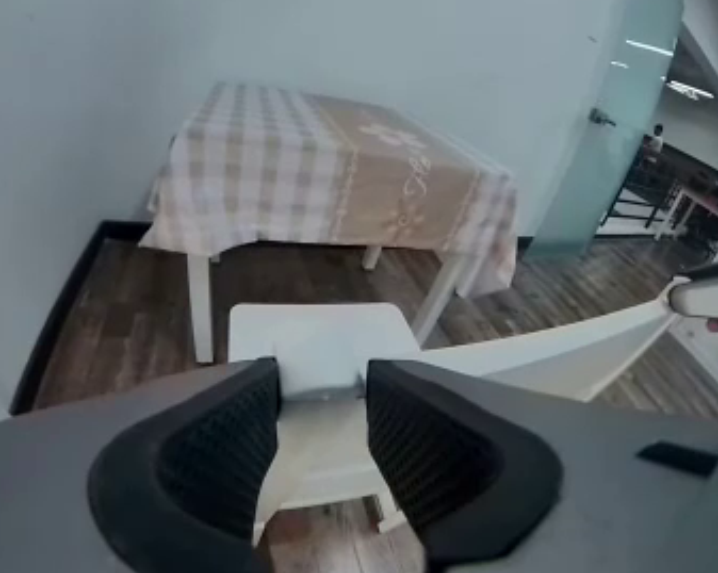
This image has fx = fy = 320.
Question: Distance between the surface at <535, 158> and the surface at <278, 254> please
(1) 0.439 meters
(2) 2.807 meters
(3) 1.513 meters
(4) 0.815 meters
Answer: 3

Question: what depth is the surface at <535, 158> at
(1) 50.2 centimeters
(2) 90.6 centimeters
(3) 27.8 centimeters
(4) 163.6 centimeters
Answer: 4

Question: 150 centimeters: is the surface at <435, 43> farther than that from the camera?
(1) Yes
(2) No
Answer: 2

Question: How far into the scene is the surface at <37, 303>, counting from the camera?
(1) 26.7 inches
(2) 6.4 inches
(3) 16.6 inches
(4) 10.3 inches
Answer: 1

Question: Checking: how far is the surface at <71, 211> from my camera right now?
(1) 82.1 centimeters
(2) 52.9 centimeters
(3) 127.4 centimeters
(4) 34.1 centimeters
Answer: 1

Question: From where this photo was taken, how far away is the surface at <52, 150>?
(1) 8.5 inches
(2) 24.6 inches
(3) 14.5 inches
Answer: 2

